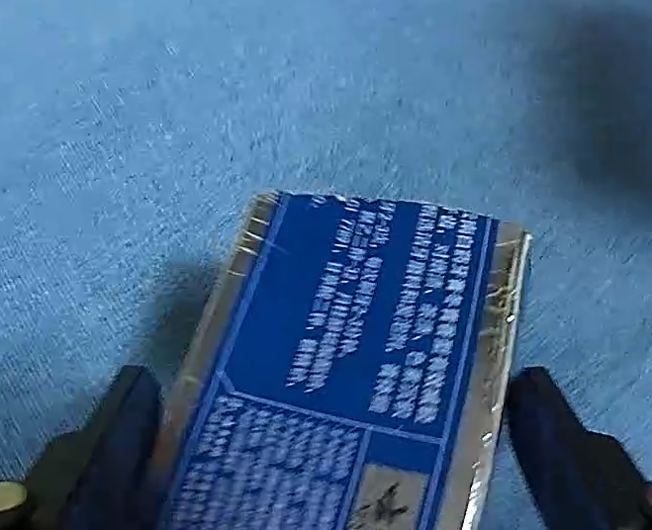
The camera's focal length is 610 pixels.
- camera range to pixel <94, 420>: 3.6 in
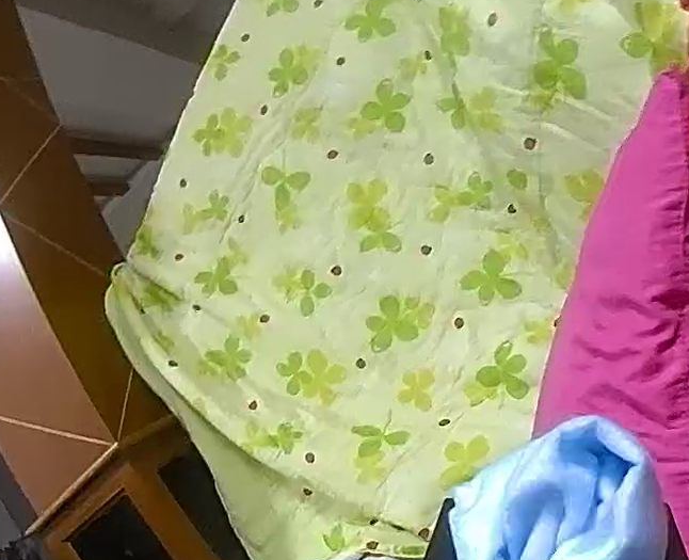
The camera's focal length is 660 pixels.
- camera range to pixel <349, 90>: 48.5 in
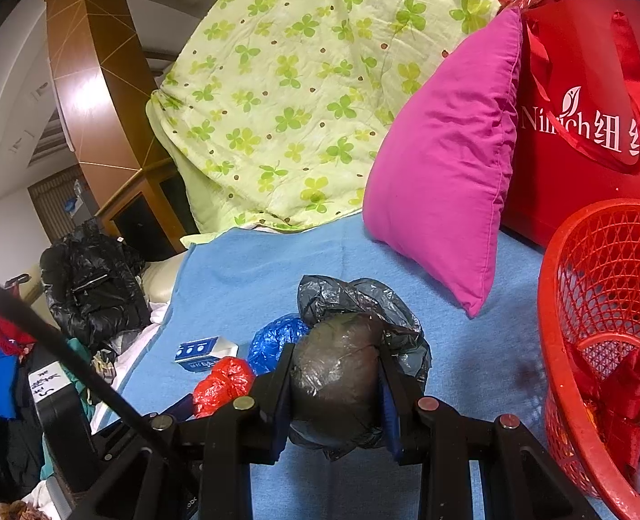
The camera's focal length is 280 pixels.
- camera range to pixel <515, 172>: 12.1 in
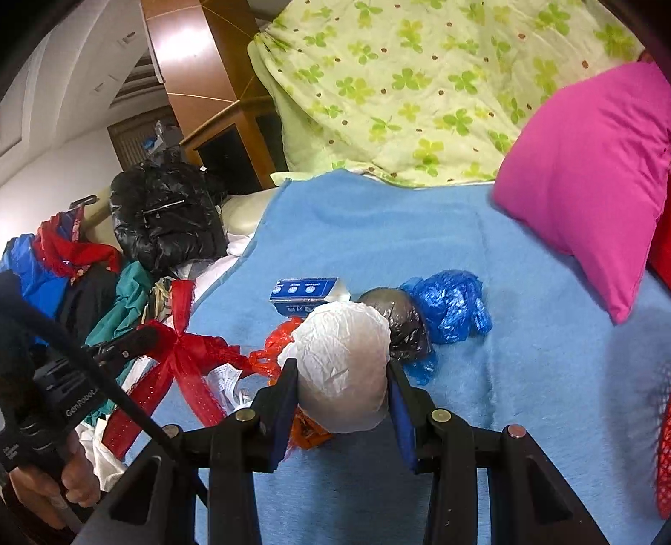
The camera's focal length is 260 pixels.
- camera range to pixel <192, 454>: 2.2 in
